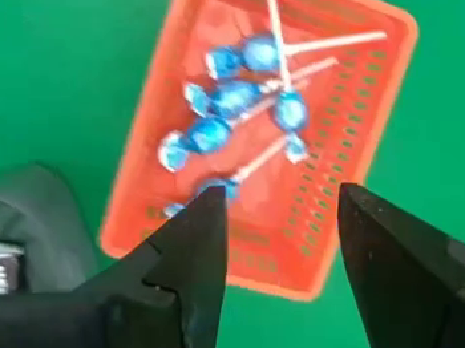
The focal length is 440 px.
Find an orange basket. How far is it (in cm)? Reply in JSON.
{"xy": [267, 120], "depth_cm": 25.8}
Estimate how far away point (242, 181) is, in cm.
26.1
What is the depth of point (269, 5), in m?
0.231
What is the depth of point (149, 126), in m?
0.207
